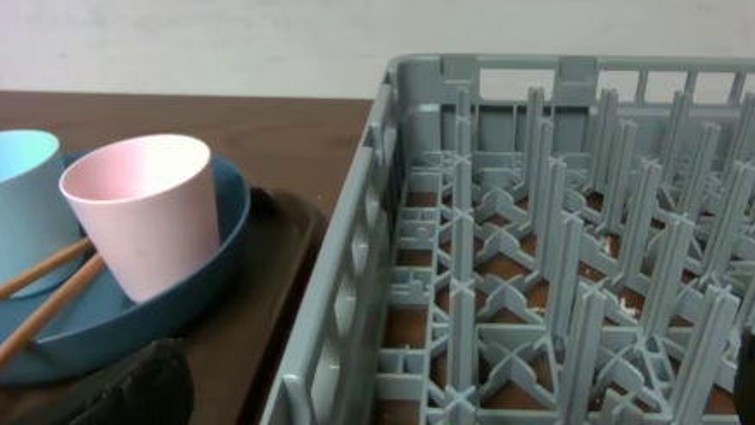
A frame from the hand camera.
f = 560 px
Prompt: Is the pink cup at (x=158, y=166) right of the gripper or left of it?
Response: Left.

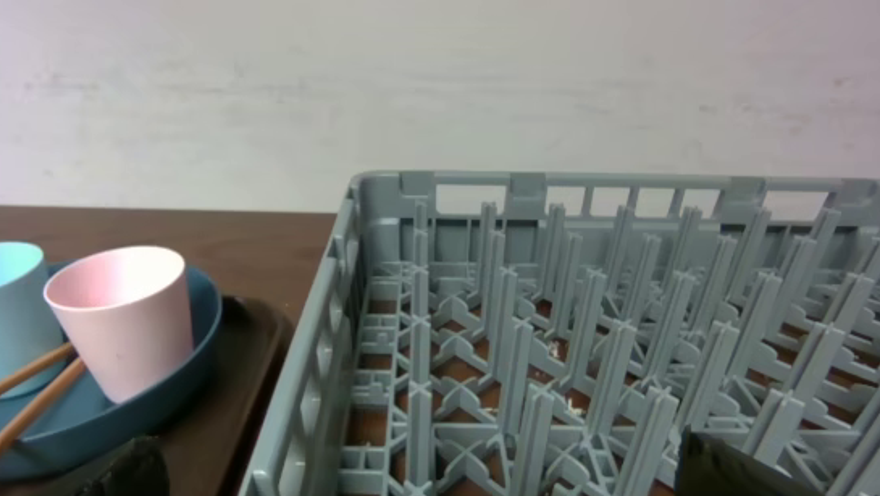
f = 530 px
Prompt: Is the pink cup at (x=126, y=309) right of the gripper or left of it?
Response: Left.

